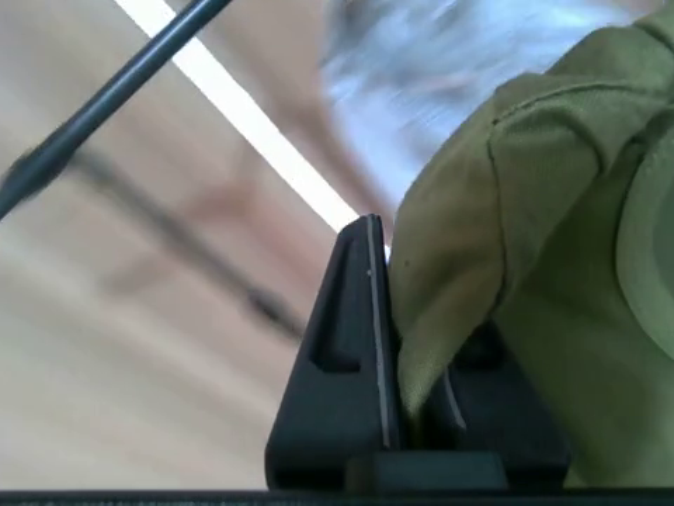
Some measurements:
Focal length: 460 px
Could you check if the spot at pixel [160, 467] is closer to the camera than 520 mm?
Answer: No.
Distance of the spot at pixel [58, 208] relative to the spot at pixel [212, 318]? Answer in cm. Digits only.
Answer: 33
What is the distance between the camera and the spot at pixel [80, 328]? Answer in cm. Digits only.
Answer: 81
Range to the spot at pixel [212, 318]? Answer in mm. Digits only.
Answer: 898
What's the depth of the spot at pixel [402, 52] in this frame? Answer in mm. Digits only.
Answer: 493
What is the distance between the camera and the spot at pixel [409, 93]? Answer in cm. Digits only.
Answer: 52
